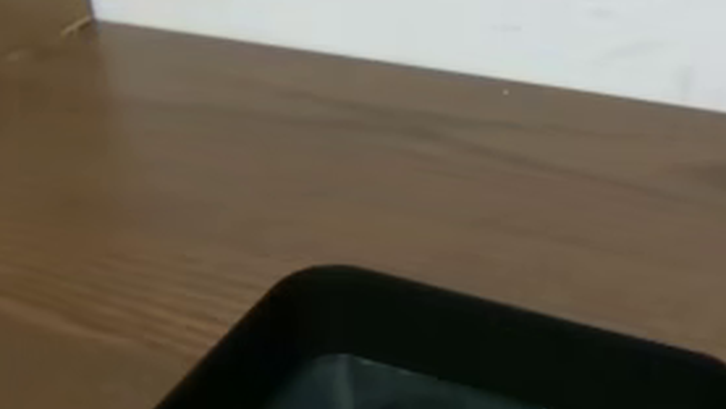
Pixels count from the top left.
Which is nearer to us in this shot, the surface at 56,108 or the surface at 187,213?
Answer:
surface at 187,213
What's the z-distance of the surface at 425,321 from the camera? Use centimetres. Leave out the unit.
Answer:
34.2
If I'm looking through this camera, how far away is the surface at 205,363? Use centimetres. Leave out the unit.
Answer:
30.8
